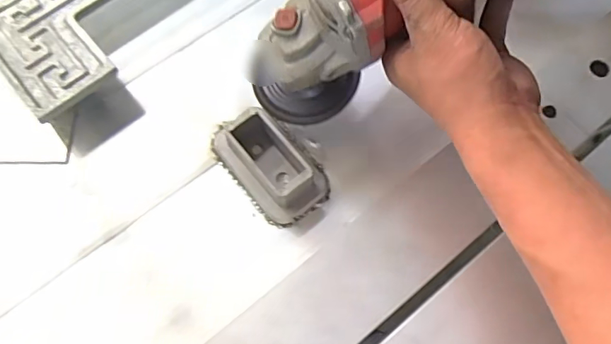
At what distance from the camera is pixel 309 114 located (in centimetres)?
39.6

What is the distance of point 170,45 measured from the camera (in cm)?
45.1

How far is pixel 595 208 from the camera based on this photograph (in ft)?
0.866

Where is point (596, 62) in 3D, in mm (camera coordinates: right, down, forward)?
(254, -95, 427)

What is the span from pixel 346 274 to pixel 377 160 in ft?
0.333

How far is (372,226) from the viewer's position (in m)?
0.379

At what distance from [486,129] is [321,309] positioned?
0.172 meters

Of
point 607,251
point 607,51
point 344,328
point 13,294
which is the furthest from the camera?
point 607,51

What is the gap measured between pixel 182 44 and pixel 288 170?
16.0 centimetres

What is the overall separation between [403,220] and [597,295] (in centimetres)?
15.5

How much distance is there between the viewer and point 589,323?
24.1 cm

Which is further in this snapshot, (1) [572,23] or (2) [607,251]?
(1) [572,23]

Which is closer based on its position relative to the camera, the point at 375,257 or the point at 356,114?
the point at 375,257

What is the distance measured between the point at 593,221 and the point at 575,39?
25.3 centimetres

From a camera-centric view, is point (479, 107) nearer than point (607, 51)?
Yes

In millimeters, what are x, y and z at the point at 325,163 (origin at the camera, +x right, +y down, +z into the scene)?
(17, -7, 414)

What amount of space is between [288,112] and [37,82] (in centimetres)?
20.6

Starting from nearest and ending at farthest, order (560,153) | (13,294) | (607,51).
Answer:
(560,153) < (13,294) < (607,51)

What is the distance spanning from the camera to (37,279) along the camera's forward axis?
396mm

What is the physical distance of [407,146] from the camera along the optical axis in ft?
1.331

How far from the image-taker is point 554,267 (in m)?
0.257

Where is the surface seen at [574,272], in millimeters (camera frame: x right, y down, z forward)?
(138, 51, 251)

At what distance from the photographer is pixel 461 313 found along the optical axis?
0.351 metres
